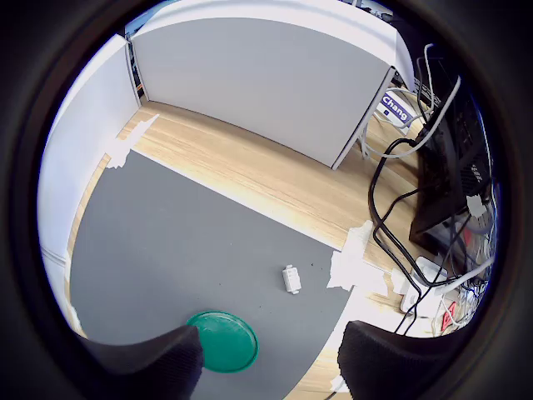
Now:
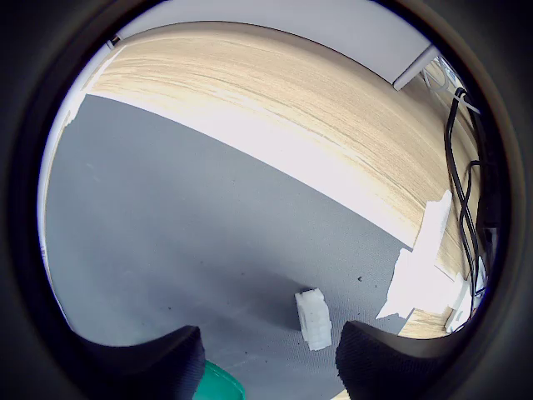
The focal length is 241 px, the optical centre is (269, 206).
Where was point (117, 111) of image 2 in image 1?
[180, 179]
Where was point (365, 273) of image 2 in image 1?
[314, 262]
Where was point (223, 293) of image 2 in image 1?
[249, 272]
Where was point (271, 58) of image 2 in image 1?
[267, 162]
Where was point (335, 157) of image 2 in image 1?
[296, 212]
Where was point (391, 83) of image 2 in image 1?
[329, 166]
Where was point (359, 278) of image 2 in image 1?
[312, 264]
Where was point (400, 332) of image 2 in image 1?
[351, 302]
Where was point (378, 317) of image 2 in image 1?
[328, 286]
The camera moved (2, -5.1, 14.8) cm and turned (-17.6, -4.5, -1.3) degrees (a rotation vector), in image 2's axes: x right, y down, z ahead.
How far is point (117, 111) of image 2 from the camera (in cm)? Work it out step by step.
Same point in image 1: (180, 179)
Lens distortion: too large to triangulate
Depth by eye ≈ 11.1 cm
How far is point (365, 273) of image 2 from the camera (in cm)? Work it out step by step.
Same point in image 1: (314, 262)
Lens distortion: too large to triangulate
Depth by eye ≈ 10.8 cm
